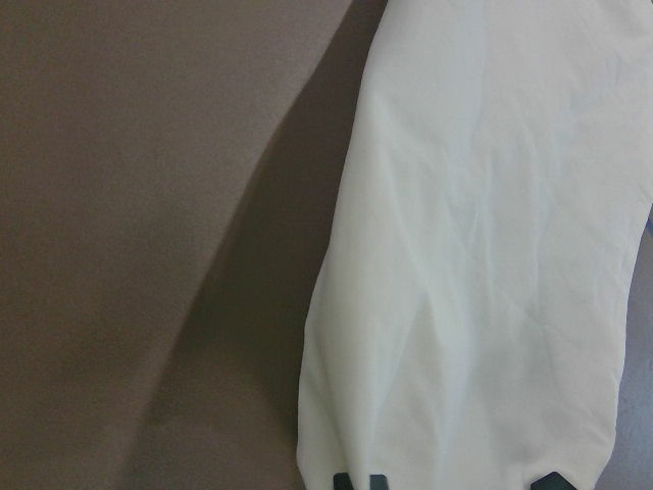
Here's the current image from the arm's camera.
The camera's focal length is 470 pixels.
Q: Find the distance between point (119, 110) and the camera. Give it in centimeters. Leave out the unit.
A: 15.6
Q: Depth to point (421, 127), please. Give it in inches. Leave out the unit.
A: 9.1
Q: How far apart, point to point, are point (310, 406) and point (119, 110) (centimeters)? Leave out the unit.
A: 12.2
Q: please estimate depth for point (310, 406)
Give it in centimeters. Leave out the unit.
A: 17.5
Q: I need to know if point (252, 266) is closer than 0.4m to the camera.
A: yes
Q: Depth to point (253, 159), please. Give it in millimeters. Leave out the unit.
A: 185
